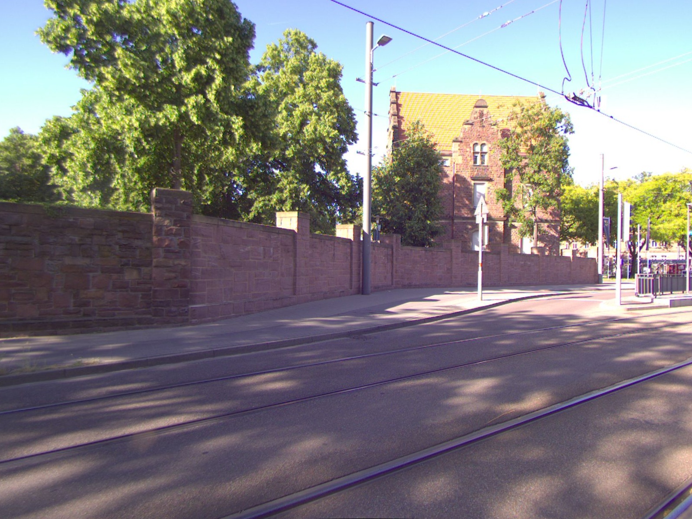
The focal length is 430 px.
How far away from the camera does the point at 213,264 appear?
32.8 ft

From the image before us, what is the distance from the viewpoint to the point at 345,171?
3260cm

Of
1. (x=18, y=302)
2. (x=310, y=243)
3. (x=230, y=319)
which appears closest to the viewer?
(x=18, y=302)

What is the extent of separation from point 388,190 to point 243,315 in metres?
17.3

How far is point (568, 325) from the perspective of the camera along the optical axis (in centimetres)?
1031

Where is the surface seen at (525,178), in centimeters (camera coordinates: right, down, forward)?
(1869, -805, 4328)

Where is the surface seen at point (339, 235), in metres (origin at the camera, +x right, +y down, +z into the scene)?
(-0.24, -0.85, 15.89)

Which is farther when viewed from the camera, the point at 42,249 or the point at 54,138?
the point at 54,138

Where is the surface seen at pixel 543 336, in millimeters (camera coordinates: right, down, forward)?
(4133, 1549, 8680)

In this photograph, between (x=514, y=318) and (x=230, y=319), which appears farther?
(x=514, y=318)

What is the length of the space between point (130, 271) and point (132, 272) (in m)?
0.06

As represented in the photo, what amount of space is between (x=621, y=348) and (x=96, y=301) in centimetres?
989

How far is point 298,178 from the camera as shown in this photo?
32.7 metres

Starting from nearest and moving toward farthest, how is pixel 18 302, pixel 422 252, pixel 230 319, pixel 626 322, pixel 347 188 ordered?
pixel 18 302 → pixel 230 319 → pixel 626 322 → pixel 422 252 → pixel 347 188

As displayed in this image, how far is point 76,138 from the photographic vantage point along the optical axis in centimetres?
1475

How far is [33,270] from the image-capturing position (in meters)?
8.08

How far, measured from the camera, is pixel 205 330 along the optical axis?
836 centimetres

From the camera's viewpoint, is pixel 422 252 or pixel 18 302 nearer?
pixel 18 302

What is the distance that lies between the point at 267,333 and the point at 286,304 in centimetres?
397

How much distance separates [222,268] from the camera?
10.3 m

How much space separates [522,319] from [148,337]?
29.7ft

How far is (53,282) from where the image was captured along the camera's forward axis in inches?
324

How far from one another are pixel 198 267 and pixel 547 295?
627 inches
